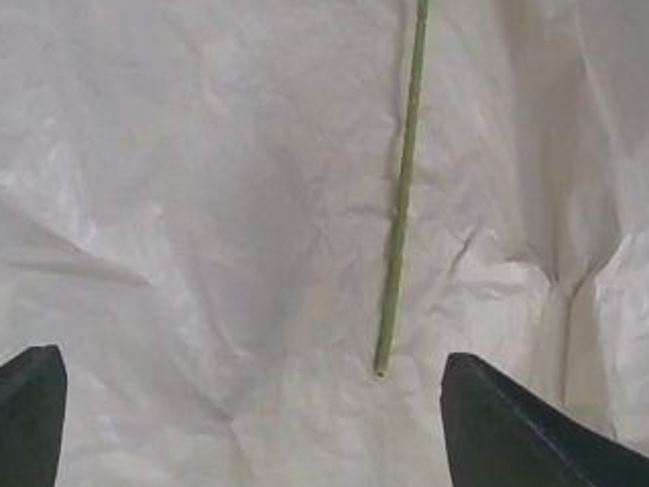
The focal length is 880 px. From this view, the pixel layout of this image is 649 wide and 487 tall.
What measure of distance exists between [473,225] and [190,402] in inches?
6.91

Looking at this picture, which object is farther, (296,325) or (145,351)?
(296,325)

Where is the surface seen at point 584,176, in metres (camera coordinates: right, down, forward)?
(0.120, -0.031, 0.415)

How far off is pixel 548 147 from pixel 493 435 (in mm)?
331

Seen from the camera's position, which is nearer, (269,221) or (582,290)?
(269,221)

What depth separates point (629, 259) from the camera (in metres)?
0.41

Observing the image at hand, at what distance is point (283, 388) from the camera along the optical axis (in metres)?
0.32

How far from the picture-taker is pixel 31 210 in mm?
251

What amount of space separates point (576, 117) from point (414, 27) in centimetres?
9.0

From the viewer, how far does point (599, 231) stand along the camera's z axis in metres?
0.41

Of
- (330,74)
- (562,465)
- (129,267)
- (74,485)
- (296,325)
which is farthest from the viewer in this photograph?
(330,74)

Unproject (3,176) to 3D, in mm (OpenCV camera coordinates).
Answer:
(-92, -19, 245)

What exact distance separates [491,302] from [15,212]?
0.23 meters

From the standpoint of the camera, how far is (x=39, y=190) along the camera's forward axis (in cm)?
25.3

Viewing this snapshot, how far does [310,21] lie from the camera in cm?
34.8

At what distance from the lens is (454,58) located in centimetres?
41.9

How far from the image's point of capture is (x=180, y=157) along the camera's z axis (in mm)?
294

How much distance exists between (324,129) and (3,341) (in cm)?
15.9

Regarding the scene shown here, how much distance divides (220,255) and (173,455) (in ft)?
0.23

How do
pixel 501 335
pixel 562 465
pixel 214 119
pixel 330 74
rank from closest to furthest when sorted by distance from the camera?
pixel 562 465 < pixel 214 119 < pixel 330 74 < pixel 501 335

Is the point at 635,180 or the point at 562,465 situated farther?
the point at 635,180

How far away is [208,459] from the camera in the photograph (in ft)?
0.95

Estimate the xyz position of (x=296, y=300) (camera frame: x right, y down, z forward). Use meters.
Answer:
(-0.011, 0.022, 0.330)
